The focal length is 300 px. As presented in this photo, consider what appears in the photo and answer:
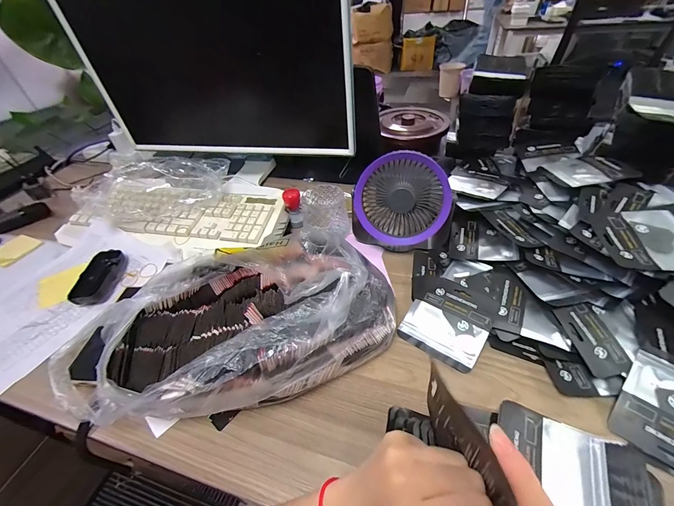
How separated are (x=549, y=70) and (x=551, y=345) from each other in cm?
50.6

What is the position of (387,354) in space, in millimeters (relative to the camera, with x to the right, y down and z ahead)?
(68, 137, 409)

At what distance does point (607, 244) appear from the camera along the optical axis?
0.388 metres

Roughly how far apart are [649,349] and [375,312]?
12.43 inches

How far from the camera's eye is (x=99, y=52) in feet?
2.101

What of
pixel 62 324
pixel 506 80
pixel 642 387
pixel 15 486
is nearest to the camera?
pixel 642 387

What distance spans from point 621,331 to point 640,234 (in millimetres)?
130

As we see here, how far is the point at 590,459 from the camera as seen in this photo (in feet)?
0.968

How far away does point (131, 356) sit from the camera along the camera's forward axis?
1.203ft

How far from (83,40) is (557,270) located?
3.026 ft

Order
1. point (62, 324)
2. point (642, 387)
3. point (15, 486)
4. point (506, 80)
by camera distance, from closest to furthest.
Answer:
point (642, 387) < point (62, 324) < point (506, 80) < point (15, 486)

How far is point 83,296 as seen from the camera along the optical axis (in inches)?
20.04

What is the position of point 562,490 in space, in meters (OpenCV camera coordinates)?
(0.207, 0.218, 0.280)

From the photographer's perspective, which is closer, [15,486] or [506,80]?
[506,80]

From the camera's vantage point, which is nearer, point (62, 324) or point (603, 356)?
point (603, 356)

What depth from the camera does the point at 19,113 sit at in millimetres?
1128

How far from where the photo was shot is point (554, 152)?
56.5 centimetres

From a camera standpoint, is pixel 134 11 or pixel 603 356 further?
pixel 134 11

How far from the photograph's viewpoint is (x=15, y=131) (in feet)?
3.645

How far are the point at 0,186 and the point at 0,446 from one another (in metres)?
0.706

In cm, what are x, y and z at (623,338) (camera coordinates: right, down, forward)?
(33.9, 10.1, 36.0)

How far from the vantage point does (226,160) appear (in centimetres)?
69.2

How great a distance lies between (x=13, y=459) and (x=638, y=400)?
1.229 metres
